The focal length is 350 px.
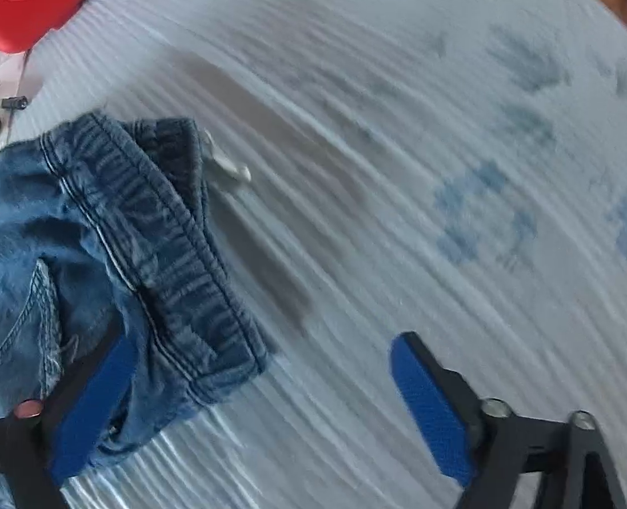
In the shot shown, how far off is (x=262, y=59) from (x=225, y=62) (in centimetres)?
2.5

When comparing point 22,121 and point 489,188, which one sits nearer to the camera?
point 489,188

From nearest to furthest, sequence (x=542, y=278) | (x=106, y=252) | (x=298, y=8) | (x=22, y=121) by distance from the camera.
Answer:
1. (x=106, y=252)
2. (x=542, y=278)
3. (x=298, y=8)
4. (x=22, y=121)

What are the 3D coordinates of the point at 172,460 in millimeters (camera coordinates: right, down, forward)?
(-68, 108, 149)

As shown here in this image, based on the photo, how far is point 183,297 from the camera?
12.8cm

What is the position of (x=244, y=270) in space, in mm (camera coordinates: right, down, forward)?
(-33, 8, 166)

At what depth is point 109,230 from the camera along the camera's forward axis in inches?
4.88

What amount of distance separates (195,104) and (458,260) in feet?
0.561

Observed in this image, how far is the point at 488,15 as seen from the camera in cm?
17.7

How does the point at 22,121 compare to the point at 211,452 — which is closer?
the point at 211,452

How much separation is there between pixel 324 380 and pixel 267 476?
5.6cm

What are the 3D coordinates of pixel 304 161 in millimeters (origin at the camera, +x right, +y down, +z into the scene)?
(-4, -47, 173)

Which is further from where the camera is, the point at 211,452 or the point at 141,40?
the point at 141,40

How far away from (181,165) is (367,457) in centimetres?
16.1

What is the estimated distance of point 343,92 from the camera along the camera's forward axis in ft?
0.585

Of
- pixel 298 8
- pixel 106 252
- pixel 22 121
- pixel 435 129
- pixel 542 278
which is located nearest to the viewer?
pixel 106 252

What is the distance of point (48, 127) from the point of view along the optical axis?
214mm

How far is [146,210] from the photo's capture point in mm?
128

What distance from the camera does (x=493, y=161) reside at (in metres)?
0.159

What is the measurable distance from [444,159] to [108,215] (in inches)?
6.17

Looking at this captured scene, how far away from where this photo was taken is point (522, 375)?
0.449 feet

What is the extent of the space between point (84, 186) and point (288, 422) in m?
0.139

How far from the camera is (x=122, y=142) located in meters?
0.130
